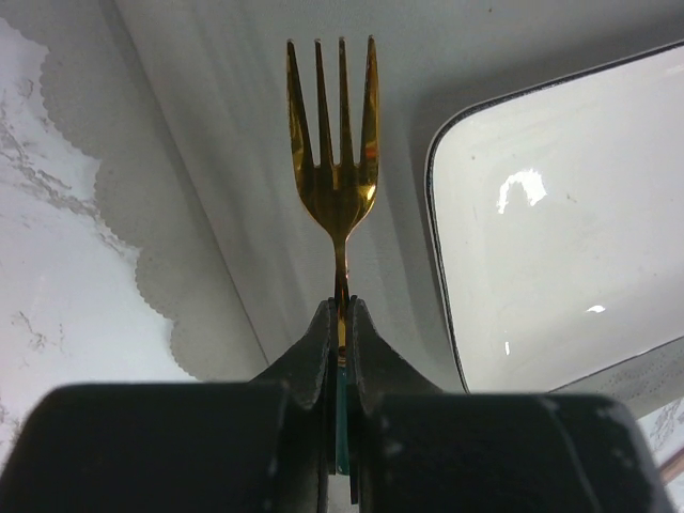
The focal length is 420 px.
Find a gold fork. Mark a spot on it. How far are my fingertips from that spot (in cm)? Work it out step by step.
Where the fingertips would meet: pixel (343, 310), depth ≈ 14.9 cm
Gold fork: pixel (338, 192), depth ≈ 12.8 cm
Ahead = object depth − fingertip depth = 12.8 − 14.9 = -2.1 cm
Right of the fingertips ≈ -0.1 cm
Down from the fingertips ≈ -3.8 cm
Distance = √(ahead² + right² + down²) = √((-2.1)² + (-0.1)² + (-3.8)²) = 4.3 cm
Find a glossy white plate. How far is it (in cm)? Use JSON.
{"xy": [557, 179], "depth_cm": 19.4}
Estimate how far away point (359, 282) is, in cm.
19.8
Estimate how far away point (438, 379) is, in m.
0.23
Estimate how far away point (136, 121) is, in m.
0.15
